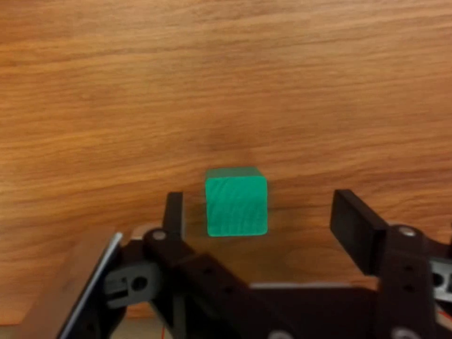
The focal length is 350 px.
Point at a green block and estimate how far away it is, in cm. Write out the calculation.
Location: (235, 185)
Edges: (206, 202), (267, 200)
Size in the image = sqrt((267 - 206)^2 + (202 - 200)^2) = 61 px
Real size ≈ 3.0 cm
Distance = focal length * real size / size in the image = 350 * 3.0 / 61 = 17.2 cm
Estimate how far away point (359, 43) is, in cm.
18.2
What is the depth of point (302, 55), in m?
0.18
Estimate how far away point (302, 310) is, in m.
0.09
